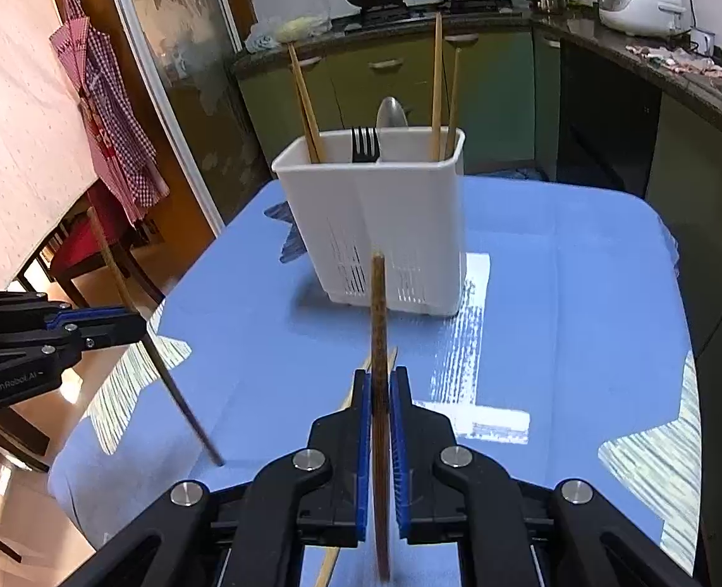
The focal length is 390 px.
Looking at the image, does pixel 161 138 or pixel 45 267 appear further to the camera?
pixel 45 267

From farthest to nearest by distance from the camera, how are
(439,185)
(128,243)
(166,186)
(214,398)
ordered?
(128,243) > (166,186) > (214,398) > (439,185)

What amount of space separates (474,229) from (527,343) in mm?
165

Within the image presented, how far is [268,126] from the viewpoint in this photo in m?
1.617

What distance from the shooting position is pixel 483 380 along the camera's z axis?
0.295 meters

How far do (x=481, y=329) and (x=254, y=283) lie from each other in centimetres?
25.9

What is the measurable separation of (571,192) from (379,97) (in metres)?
1.290

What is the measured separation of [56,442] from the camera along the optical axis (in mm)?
1216

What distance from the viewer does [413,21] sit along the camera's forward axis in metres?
1.291

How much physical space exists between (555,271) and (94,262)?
1.607 metres

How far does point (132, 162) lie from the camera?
3.539 ft

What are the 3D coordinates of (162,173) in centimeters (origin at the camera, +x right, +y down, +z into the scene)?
(-69.2, -41.2, 118.1)

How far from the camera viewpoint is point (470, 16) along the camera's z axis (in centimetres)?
125.1

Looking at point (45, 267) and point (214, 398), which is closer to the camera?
point (214, 398)

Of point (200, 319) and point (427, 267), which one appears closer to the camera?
point (427, 267)

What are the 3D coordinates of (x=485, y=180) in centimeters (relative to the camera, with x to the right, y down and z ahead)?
(16.8, -15.3, 49.3)

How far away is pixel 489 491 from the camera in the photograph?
6.6 centimetres

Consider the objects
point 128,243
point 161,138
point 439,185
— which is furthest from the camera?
point 128,243

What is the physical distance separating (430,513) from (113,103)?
4.456ft

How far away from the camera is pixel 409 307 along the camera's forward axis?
0.354m

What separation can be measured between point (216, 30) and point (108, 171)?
80.5 centimetres

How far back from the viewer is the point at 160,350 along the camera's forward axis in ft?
1.310

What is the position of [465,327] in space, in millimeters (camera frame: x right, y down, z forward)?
(92, 30, 336)
